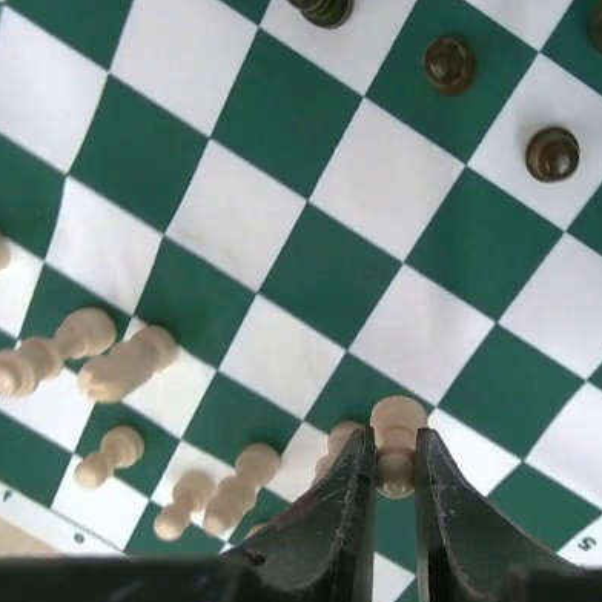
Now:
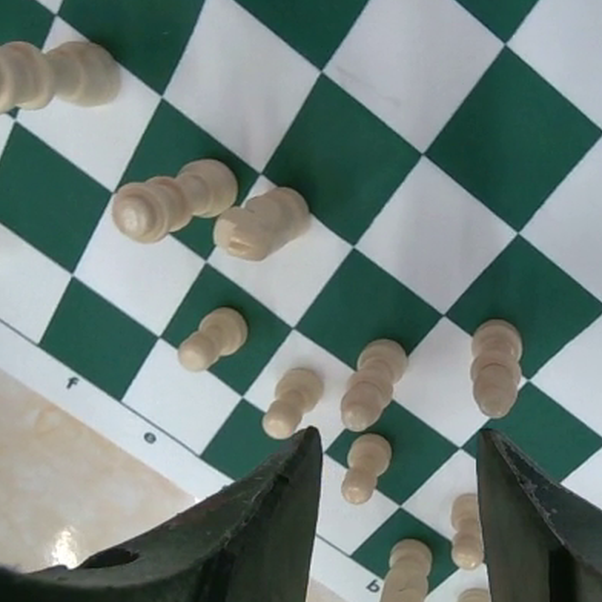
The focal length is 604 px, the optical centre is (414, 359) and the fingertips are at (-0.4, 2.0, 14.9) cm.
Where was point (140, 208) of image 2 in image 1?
[6, 373]
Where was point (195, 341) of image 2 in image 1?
[90, 462]
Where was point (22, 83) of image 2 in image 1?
out of view
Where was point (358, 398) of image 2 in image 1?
[216, 506]
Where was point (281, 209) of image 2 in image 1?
[142, 352]
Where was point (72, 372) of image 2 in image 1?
[6, 487]
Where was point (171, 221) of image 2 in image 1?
[38, 376]
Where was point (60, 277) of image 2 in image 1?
out of view
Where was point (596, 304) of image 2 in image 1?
[425, 404]
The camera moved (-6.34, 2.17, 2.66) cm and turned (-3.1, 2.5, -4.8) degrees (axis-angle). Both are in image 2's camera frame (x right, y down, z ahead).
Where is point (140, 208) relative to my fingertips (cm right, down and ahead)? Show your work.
Same point in image 1: (6, 373)
Lens distortion: small
Corrected for the turn = (6, 373) rotated by (3.1, -2.5, 4.8) degrees = (-33, 304)
Parallax in x = -33 − 140 = -173 px
Pixels from centre = -33 − 414 = -447 px
Depth = (focal length × move right − pixels from centre × move ahead) / parallax = (604 × (-6.34) − (-447) × 2.66) / (-173) = (-3829.36 − (-1189.02)) / (-173) = -2640.34 / (-173) = 15.3 cm
Right of the camera = (x − centre x) × depth / focal length = (140 − 414) × 15.3 / 604 = -6.9 cm
Down from the camera = (y − centre y) × depth / focal length = (208 − 359) × 15.3 / 604 = -3.8 cm
Offset = (right, down, depth) − fingertips = (-6.9, -3.8, 15.3) − (-0.4, 2.0, 14.9) = (-6.5, -5.8, 0.4) cm
Would the fingertips close on that exact spot? no
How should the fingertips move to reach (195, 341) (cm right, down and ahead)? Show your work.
Same point in image 1: (90, 462)
Lens distortion: small
Corrected for the turn = (90, 462) rotated by (3.1, -2.5, 4.8) degrees = (51, 402)
Parallax in x = 51 − 195 = -144 px
Pixels from centre = 51 − 414 = -363 px
Depth = (focal length × move right − pixels from centre × move ahead) / parallax = (604 × (-6.34) − (-363) × 2.66) / (-144) = (-3829.36 − (-965.58)) / (-144) = -2863.78 / (-144) = 19.9 cm
Right of the camera = (x − centre x) × depth / focal length = (195 − 414) × 19.9 / 604 = -7.2 cm
Down from the camera = (y − centre y) × depth / focal length = (341 − 359) × 19.9 / 604 = -0.6 cm
Offset = (right, down, depth) − fingertips = (-7.2, -0.6, 19.9) − (-0.4, 2.0, 14.9) = (-6.8, -2.6, 5.0) cm
Would the fingertips close on that exact spot? no
